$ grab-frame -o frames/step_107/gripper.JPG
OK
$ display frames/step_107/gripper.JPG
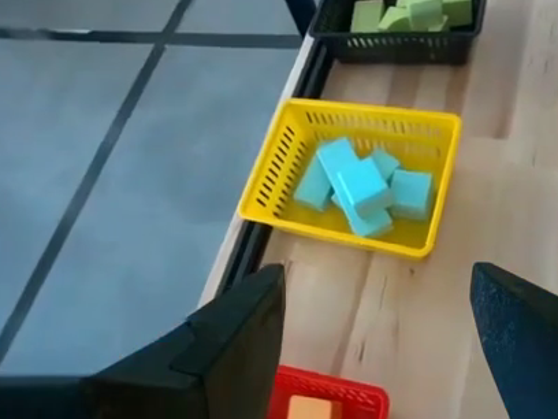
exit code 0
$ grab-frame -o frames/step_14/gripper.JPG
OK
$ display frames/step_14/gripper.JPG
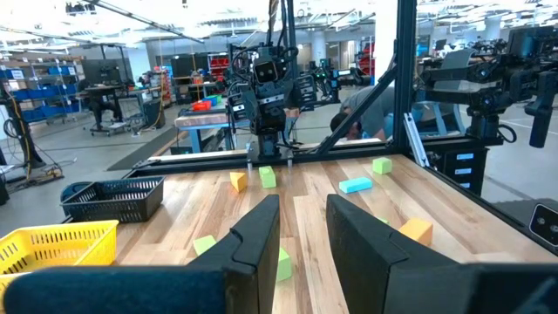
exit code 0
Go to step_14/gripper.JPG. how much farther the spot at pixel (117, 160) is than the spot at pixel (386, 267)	3.69 meters
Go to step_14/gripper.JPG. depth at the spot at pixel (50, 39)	4.47 meters
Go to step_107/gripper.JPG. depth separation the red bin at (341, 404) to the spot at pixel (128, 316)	1.17 meters
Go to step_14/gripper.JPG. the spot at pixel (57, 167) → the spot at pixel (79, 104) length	1.72 meters
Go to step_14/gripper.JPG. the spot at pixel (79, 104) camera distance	4.90 meters
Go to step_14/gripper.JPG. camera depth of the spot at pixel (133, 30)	4.53 meters
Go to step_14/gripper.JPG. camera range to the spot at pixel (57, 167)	3.68 meters
